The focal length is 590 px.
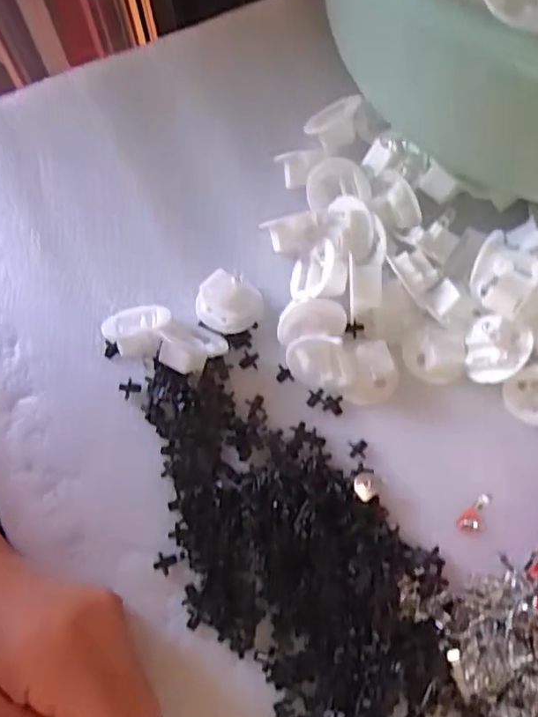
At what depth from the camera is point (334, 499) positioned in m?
0.263

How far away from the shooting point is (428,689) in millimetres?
229

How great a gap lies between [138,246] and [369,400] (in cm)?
15.4

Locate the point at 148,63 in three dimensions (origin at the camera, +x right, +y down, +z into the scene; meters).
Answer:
(-0.067, -0.162, 0.353)

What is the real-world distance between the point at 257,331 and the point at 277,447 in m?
0.061

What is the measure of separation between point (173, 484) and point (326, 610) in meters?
0.091

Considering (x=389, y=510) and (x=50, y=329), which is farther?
(x=50, y=329)

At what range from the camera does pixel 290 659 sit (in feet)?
0.798

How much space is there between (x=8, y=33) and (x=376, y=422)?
418 millimetres

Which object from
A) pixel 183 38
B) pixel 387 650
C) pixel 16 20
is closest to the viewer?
pixel 387 650

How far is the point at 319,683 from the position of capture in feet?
0.781

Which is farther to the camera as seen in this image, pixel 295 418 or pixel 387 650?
pixel 295 418

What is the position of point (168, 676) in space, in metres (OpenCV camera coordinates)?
(-0.044, 0.142, 0.247)

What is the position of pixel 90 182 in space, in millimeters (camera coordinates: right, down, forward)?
(-98, -94, 340)

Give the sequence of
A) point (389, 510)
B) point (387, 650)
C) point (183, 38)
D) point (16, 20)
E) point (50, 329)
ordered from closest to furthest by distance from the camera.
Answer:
point (387, 650) → point (389, 510) → point (50, 329) → point (183, 38) → point (16, 20)

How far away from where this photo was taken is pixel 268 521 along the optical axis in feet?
0.850

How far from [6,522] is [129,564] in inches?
2.51

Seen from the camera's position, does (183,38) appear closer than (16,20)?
Yes

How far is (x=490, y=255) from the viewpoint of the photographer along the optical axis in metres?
0.284

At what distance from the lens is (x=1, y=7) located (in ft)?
1.520

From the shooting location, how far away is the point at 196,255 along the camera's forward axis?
337 mm

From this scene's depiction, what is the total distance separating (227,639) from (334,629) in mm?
48

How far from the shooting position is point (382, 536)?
10.00 inches
